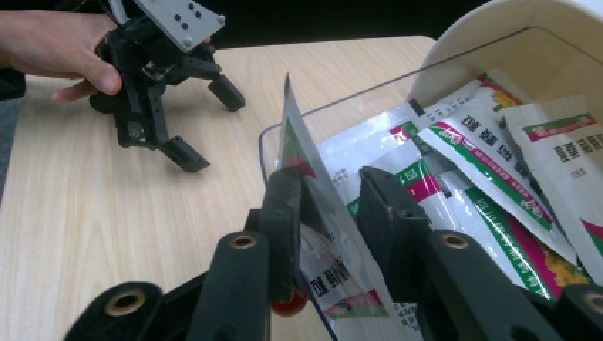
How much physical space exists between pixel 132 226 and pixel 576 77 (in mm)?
304

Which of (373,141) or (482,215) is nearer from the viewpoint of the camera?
(482,215)

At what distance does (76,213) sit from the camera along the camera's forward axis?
0.248 metres

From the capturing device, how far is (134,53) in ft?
0.791

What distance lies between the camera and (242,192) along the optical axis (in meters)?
0.283

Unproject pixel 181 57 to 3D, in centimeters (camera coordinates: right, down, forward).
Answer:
(-9.3, -9.0, 24.1)

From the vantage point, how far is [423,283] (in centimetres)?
7.2

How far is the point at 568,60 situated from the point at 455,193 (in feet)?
0.350

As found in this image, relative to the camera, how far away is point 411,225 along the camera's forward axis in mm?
75

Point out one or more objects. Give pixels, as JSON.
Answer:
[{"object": "upright sachet", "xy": [312, 205]}]

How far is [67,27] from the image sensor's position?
0.242 m

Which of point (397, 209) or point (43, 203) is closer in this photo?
point (397, 209)

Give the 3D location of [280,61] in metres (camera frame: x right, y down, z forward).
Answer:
(-0.027, -0.151, 0.424)

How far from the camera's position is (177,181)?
28.1 centimetres

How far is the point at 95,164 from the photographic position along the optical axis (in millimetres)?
280

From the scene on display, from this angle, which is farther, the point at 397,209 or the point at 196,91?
the point at 196,91

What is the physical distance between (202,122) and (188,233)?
13.1 cm

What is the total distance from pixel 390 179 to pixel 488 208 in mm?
42
